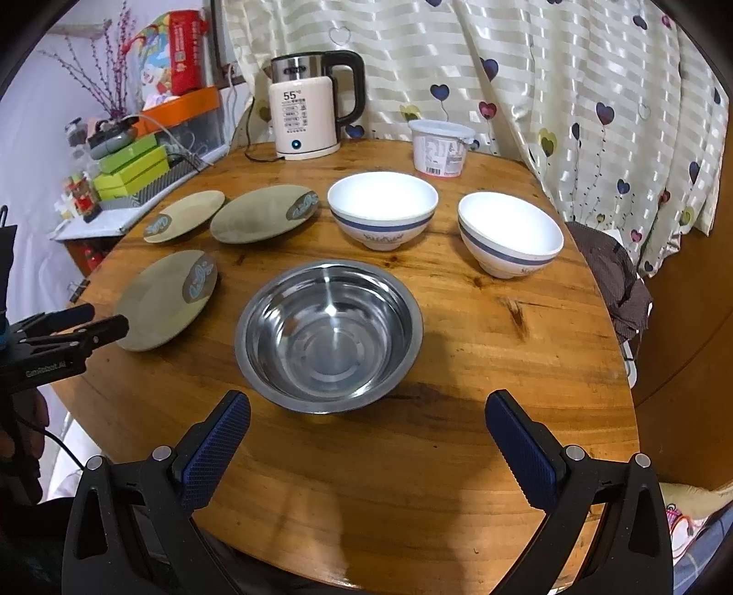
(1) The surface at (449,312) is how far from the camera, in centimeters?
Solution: approximately 24.1 cm
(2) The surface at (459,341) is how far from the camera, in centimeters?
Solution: approximately 22.1 cm
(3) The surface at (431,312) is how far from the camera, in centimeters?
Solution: approximately 24.2 cm
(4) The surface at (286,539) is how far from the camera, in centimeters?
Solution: approximately 12.7 cm
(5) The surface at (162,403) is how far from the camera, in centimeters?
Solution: approximately 18.5 cm
